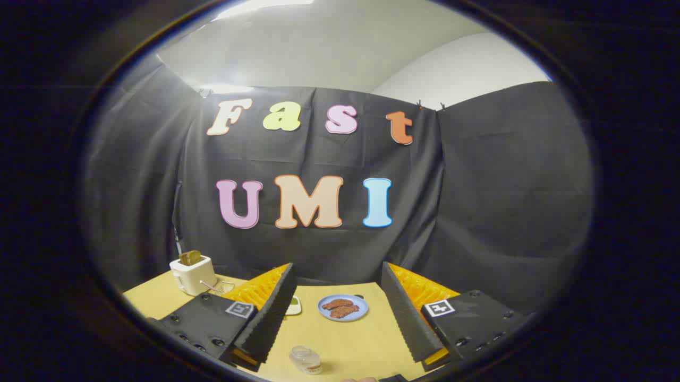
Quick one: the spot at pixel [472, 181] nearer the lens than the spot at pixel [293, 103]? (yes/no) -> Yes.
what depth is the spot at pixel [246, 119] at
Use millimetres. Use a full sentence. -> In this image, the depth of the spot at pixel [246, 119] is roughly 840 mm.
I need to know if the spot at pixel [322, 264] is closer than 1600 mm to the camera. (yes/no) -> Yes.
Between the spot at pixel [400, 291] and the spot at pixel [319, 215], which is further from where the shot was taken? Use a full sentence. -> Looking at the spot at pixel [319, 215] and the spot at pixel [400, 291], the one further back is the spot at pixel [319, 215].
